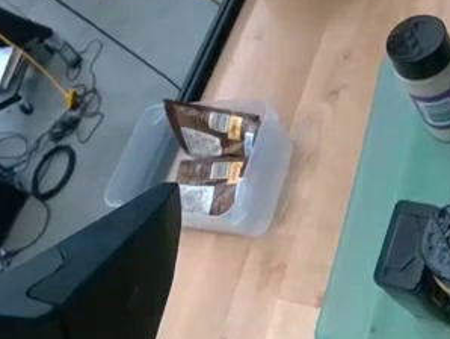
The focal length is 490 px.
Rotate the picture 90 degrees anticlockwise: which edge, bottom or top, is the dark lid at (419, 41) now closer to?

top

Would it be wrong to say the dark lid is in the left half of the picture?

yes

